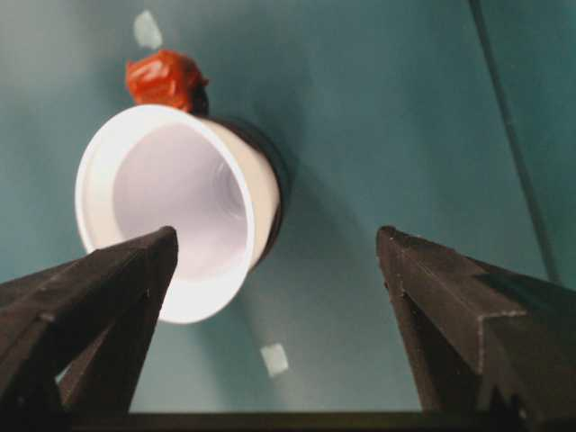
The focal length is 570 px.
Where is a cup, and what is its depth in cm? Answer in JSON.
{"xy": [158, 166], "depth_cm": 24.9}
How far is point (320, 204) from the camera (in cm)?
29.2
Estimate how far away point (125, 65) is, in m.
0.283
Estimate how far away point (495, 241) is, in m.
0.292
